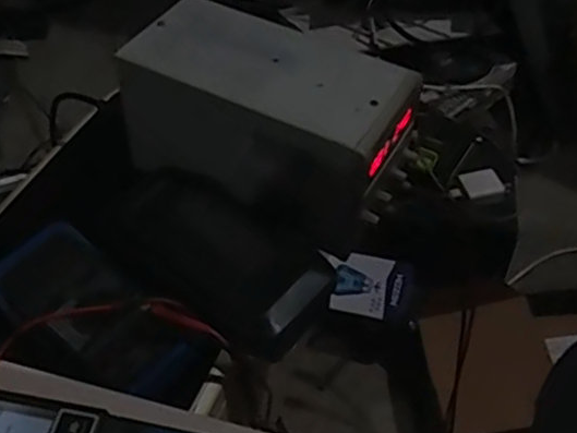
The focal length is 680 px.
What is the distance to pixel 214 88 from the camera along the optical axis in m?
0.595

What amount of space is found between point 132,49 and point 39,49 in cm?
94.3

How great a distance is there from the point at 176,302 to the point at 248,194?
12.8cm

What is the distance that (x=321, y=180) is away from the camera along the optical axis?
1.927 feet

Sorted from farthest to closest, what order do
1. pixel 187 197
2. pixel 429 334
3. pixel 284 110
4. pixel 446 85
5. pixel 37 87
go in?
pixel 37 87, pixel 446 85, pixel 429 334, pixel 187 197, pixel 284 110

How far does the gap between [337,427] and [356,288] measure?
17.3cm

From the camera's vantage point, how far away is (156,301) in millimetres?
579

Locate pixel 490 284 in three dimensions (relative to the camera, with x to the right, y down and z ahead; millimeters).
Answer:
(259, 86, 889)

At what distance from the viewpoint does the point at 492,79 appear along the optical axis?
1050 millimetres

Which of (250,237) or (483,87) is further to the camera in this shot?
(483,87)

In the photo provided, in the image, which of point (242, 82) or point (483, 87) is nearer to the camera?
point (242, 82)

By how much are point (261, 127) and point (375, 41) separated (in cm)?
47.7

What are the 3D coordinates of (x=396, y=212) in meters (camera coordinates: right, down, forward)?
(0.136, -0.006, 0.871)

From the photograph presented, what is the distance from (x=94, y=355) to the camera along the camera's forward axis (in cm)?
53.9

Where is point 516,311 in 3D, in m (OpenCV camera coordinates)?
(0.296, 0.123, 0.903)

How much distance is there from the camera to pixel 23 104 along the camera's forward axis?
4.467ft

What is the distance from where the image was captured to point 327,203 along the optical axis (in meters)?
0.603

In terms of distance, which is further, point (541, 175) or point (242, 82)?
point (541, 175)

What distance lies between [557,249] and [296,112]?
0.615 metres

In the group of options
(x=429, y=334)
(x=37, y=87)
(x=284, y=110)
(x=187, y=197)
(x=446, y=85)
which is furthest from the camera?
(x=37, y=87)

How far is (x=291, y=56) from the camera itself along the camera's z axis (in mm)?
628

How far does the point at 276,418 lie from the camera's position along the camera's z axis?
854 mm

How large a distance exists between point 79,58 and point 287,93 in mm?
990
